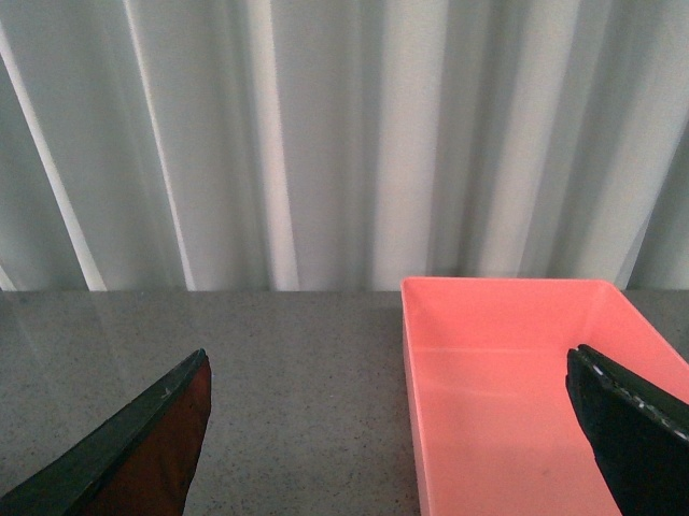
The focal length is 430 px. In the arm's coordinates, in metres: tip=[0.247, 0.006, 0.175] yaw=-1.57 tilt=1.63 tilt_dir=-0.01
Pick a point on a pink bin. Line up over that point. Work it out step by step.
Pink bin: pixel (501, 445)
Spot straight below the gripper: below the picture
Offset right in the picture ≈ 0.143 m
Offset up in the picture ≈ 0.217 m
Picture right, in the arm's axes = (cos(yaw), sin(yaw)) = (cos(-1.57), sin(-1.57)) = (0.001, -1.000)
Picture up, in the arm's axes = (-sin(yaw), cos(yaw)) = (1.000, 0.001)
Move = offset right · picture right + offset up · picture up = 0.143 · (0.001, -1.000) + 0.217 · (1.000, 0.001) = (0.217, -0.143) m
New position = tip + move = (0.247, 0.006) + (0.217, -0.143) = (0.464, -0.137) m
Distance to move = √(0.217² + (-0.143)²) = 0.260 m
Lined up to begin with (within 0.02 m)? 0.260 ≥ 0.02, so no
